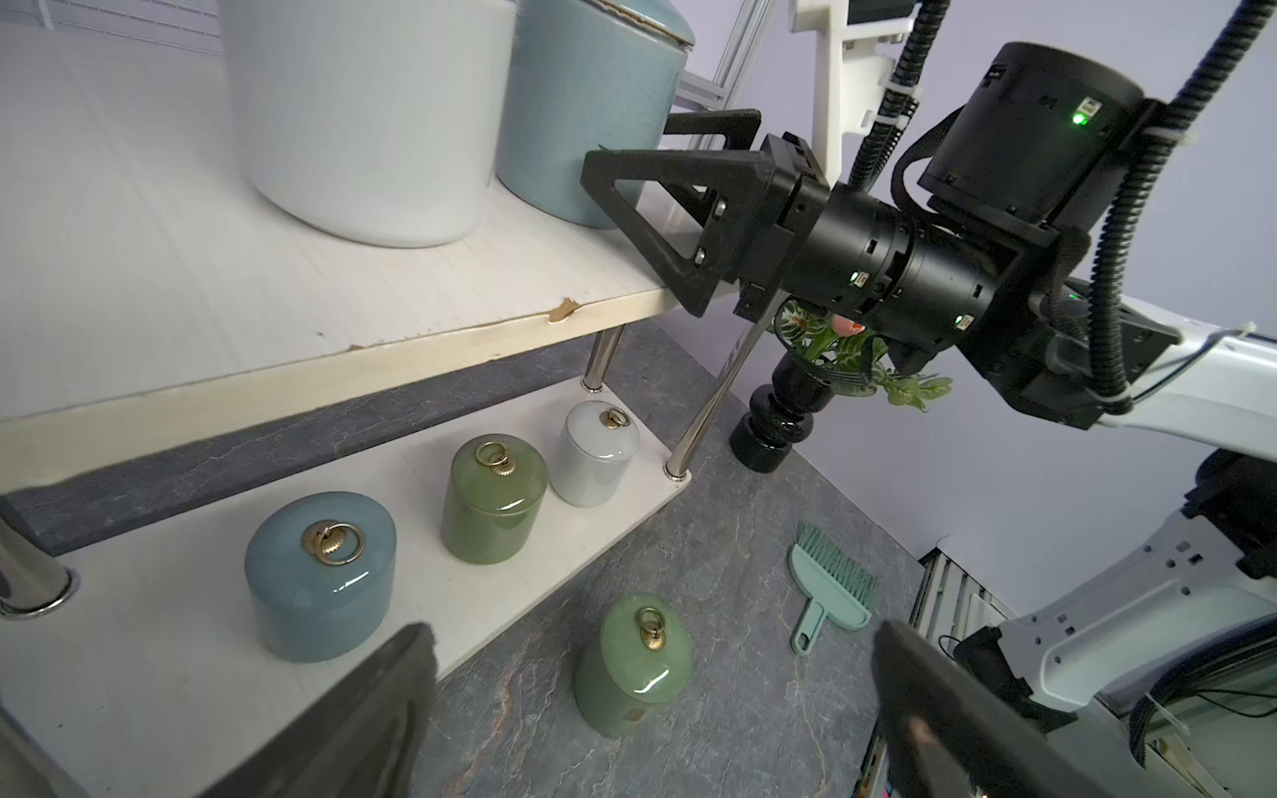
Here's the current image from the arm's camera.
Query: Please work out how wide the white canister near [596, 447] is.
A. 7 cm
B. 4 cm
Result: A
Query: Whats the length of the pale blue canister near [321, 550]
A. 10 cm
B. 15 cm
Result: A
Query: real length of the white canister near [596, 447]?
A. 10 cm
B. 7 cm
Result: A
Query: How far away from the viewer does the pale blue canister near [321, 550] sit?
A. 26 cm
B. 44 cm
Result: A
